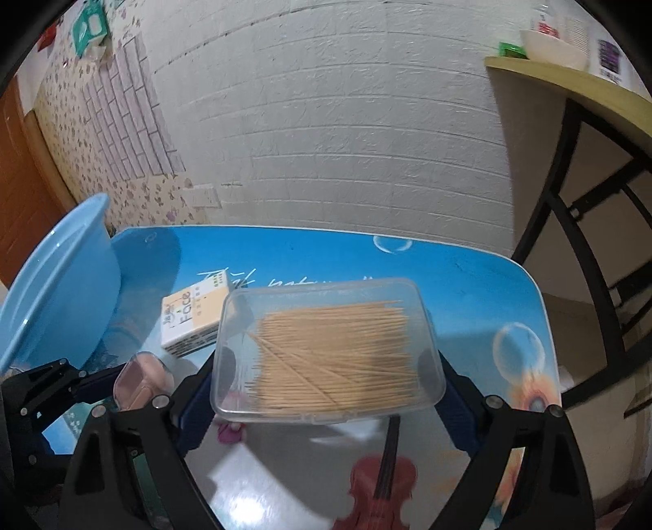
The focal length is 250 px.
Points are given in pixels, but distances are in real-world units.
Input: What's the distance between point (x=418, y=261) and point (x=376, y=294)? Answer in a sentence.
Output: The distance separating point (x=418, y=261) and point (x=376, y=294) is roughly 10.4 cm.
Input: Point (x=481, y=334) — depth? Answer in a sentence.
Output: Seen from the camera, point (x=481, y=334) lies at a depth of 14.7 cm.
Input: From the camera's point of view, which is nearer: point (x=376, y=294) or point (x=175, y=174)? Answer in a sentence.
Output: From the camera's viewpoint, the closer of point (x=376, y=294) and point (x=175, y=174) is point (x=376, y=294).
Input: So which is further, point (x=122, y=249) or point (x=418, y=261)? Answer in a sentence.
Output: Of point (x=122, y=249) and point (x=418, y=261), the more remote from the camera is point (x=122, y=249).
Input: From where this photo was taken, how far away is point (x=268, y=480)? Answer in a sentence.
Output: In camera coordinates, point (x=268, y=480) has a depth of 10.2 cm.
